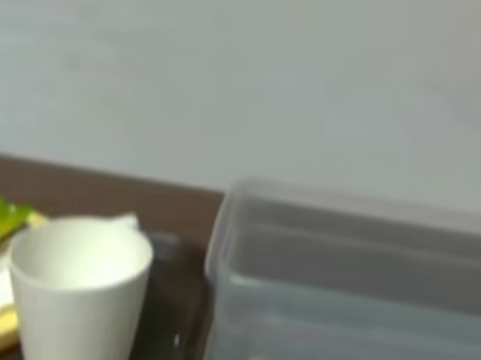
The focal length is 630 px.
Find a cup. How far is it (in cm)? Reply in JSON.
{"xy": [80, 257], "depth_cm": 37.7}
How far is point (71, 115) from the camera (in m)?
0.632
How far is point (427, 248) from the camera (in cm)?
43.6
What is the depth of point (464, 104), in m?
0.593
